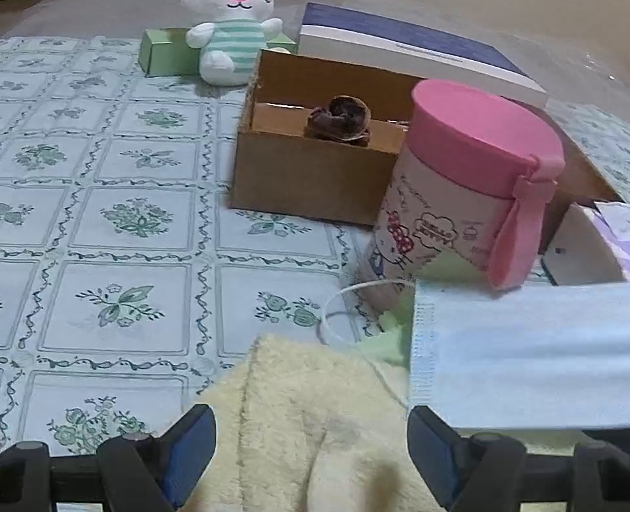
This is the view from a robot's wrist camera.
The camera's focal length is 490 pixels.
> Need depth of the spot at pixel (259, 89) from the camera. Report lengths in metres. Tell me briefly.
Its depth is about 0.497 m.
> Which is at a greater distance from the camera, the spot at pixel (529, 371) or the spot at pixel (334, 195)? Tell me briefly.
The spot at pixel (334, 195), by depth.
> What is the distance between the camera and the spot at pixel (506, 152) (metres)? Tell me briefly.
Roughly 0.220 m.
> What's the distance to the spot at pixel (183, 164) from the camera position (metres)? Tell me briefly.
That's 0.394 m.
> How far away does the spot at pixel (289, 347) sit from the point where this was shot (metres)? Tell me briefly.
Approximately 0.241 m.
> From the camera, how far is the spot at pixel (271, 200) (metres)? Tell me briefly.
Depth: 0.354 m.
